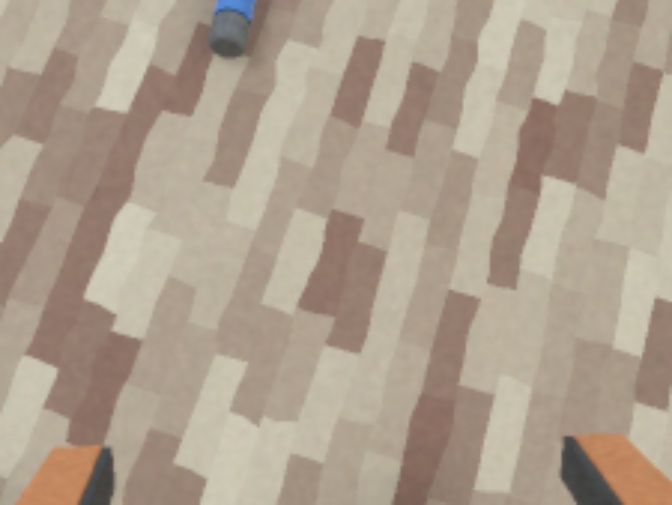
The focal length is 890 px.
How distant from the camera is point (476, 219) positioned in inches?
9.45

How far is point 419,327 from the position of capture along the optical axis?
22.6 cm

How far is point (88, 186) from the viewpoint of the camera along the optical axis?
0.753 ft

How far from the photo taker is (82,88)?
240 millimetres

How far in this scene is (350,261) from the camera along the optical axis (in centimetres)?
23.1

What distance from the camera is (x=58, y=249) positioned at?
22.2 centimetres

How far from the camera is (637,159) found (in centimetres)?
25.3
